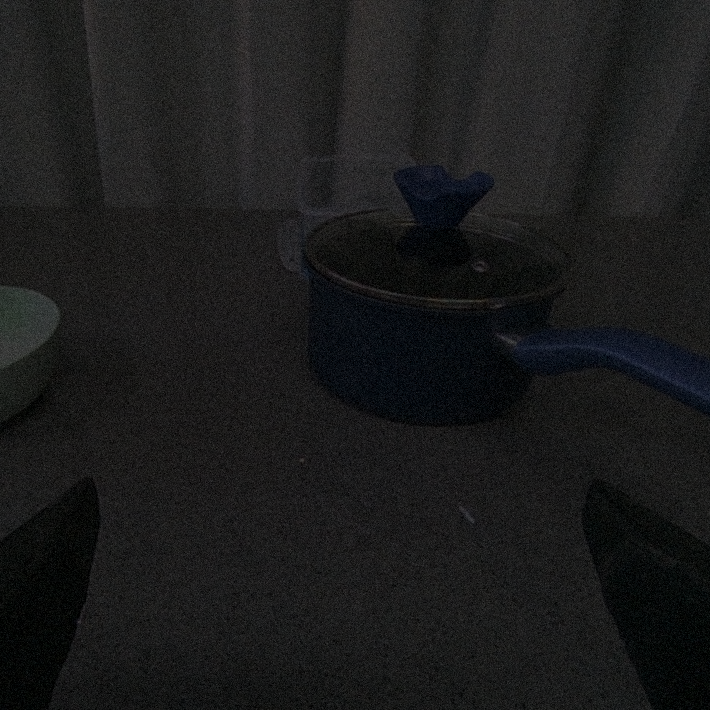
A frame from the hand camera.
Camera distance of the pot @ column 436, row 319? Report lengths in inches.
12.9 in
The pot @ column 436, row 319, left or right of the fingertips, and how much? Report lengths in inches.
right by 3.0 in
